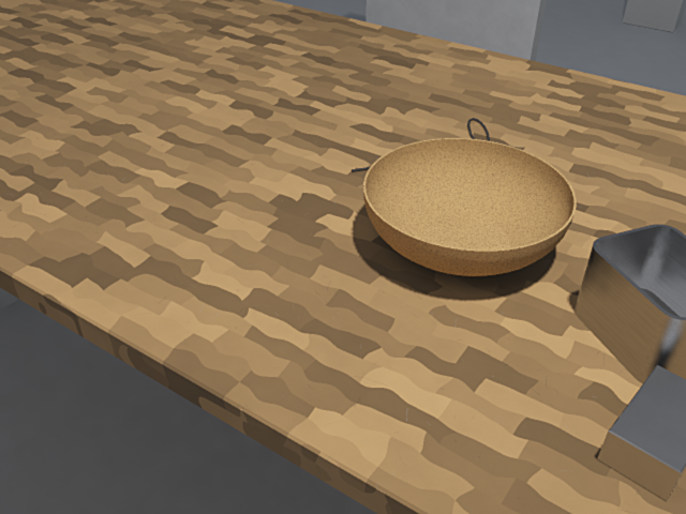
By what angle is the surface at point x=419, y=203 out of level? About 32°
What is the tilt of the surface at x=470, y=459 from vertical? About 90°
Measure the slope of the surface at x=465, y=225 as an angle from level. About 0°
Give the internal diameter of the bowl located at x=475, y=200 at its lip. About 17.6 centimetres
